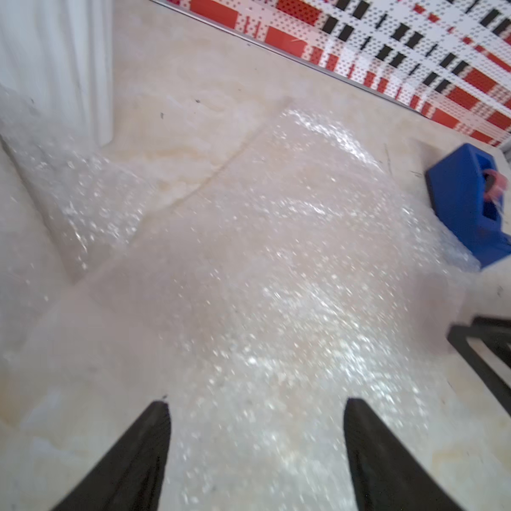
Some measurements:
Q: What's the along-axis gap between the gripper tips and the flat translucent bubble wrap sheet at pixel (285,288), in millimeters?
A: approx. 162 millimeters
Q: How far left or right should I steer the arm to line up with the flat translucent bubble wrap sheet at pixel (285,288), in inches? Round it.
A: right: 1 inch
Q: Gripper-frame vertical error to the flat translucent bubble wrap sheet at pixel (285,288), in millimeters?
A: down: 60 millimeters
